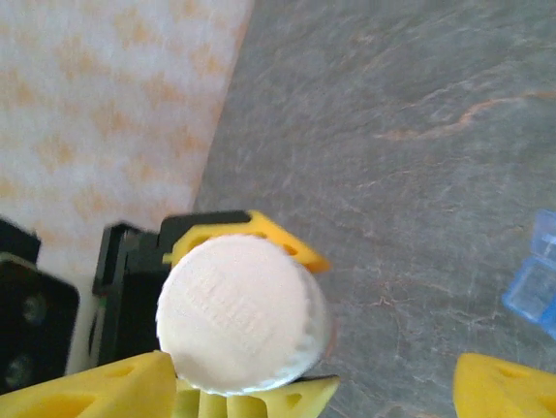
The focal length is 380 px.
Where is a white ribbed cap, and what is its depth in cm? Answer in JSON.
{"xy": [244, 322], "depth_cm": 10.0}
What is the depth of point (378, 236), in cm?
37.7
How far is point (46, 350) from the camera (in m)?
0.131
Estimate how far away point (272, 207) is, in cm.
51.1
